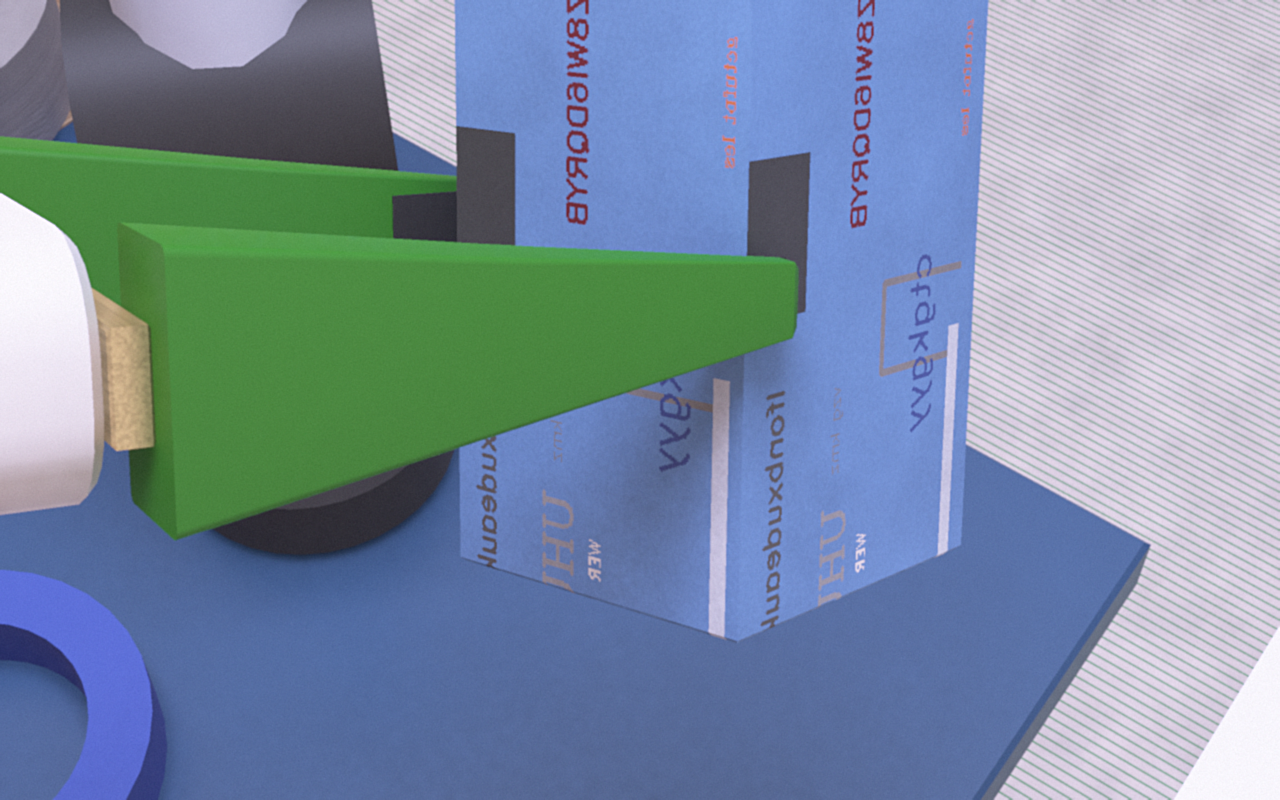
Check if point column 623, row 754 is closer to camera than point column 67, row 128. Reply YES or NO.
YES
Check if point column 282, row 168 is closer to camera than point column 34, row 100. Reply YES or NO.
YES
Check if point column 1023, row 424 is closer to camera than point column 906, row 250. Reply YES or NO.
NO
Find the depth of point column 278, row 437. Write numbers in words.
Twenty-eight centimetres
